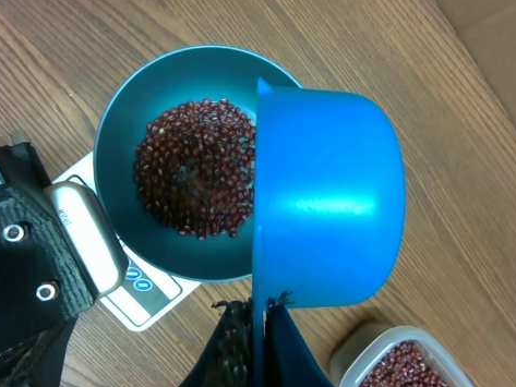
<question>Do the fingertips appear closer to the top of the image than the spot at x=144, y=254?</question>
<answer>No.</answer>
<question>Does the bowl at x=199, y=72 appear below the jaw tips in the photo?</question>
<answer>No.</answer>
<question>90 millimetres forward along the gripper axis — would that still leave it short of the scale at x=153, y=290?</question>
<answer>yes</answer>
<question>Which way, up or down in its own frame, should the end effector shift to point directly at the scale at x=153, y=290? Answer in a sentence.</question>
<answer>To aim directly at the scale at x=153, y=290, the end effector must shift, in its own frame, down.</answer>
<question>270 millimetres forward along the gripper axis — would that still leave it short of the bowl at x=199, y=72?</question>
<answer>no</answer>
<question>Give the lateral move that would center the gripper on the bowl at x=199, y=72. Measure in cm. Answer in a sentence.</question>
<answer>The side-to-side move that centers the gripper on the bowl at x=199, y=72 is 5.3 centimetres to the left.</answer>
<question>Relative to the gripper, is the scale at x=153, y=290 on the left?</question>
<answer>yes</answer>
